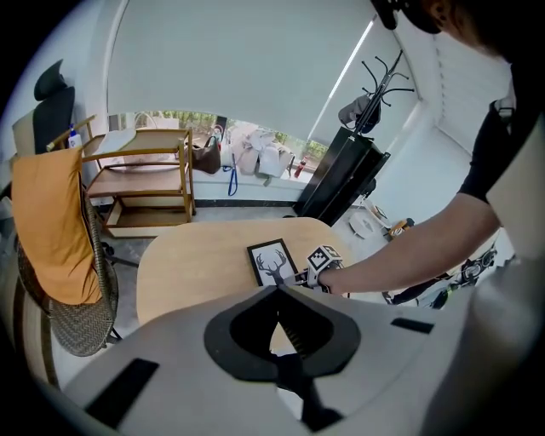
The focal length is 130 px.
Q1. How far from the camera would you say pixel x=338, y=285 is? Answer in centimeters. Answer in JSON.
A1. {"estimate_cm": 29.3}

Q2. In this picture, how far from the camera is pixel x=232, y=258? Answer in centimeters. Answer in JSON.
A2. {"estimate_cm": 44.7}

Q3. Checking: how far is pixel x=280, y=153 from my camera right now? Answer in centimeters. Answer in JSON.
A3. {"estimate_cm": 104.1}

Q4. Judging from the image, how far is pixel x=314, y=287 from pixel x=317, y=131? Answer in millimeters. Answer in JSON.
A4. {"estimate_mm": 1405}

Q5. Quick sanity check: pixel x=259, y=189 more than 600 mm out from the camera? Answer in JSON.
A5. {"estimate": true}

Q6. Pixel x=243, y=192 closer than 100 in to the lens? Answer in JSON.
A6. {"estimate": true}

